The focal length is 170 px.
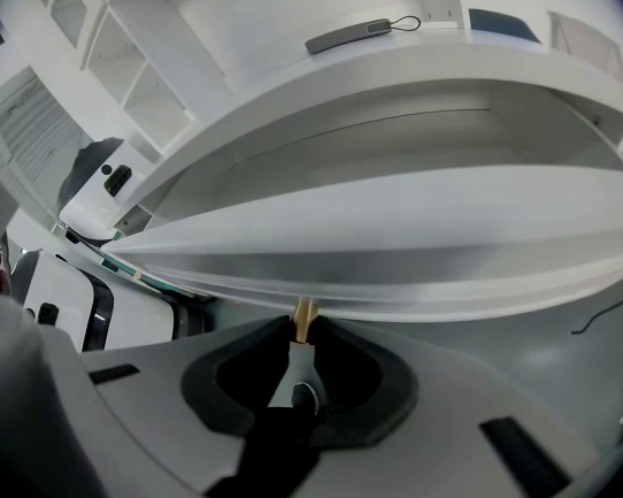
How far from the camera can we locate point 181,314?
83.1 cm

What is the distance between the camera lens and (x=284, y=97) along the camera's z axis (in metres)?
0.064

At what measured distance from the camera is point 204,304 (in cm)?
104.5

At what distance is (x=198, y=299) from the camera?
99.7 cm

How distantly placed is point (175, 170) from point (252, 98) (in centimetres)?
10.0

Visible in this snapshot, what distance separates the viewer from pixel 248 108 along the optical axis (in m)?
0.070

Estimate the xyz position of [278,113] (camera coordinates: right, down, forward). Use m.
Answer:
(-0.016, -0.068, 0.072)

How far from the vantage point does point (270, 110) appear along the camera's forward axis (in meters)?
0.071

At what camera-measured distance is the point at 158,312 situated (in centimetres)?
72.5

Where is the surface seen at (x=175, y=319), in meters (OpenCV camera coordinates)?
(-0.761, 0.409, 0.794)

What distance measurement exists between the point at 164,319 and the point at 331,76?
1.147m

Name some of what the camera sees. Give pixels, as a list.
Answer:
- small tan handle (302, 316)

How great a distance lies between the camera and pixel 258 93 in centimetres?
6.4
